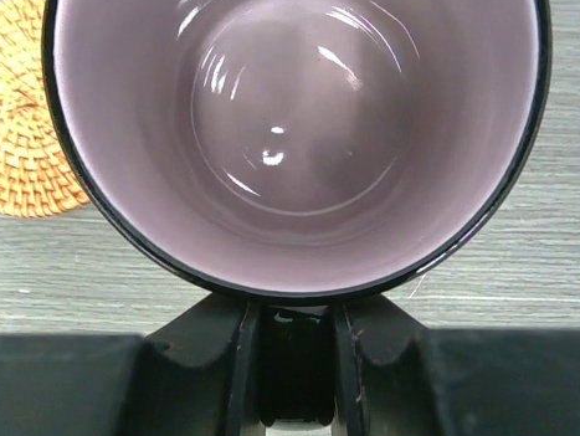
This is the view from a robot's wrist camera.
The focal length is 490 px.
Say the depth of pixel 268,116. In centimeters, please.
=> I'd estimate 13.5 centimeters.
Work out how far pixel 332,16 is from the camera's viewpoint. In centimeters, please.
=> Estimated at 13.2 centimeters.
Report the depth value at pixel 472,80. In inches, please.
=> The depth is 4.0 inches.
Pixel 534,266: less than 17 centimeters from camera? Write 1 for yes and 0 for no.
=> 0
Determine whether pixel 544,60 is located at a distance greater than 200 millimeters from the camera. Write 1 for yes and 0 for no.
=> 0
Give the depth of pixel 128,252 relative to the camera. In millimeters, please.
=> 219 millimeters.
